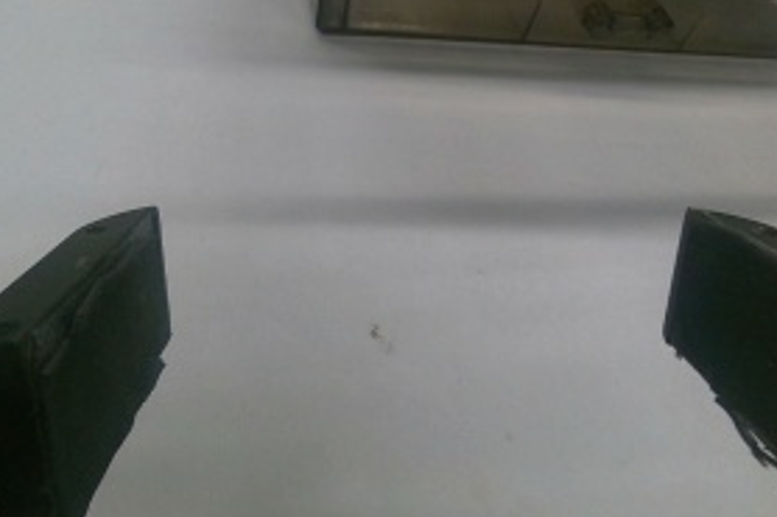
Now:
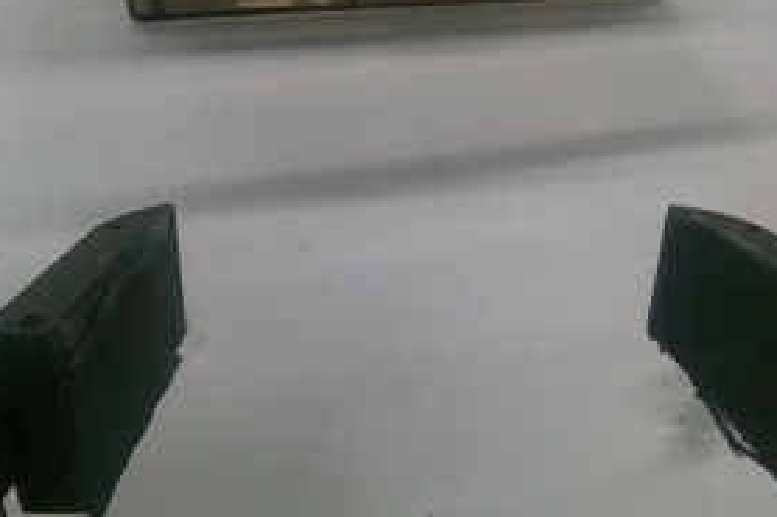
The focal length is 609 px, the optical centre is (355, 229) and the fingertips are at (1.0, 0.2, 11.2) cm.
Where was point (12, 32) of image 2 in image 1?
[206, 30]
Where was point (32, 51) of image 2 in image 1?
[222, 51]
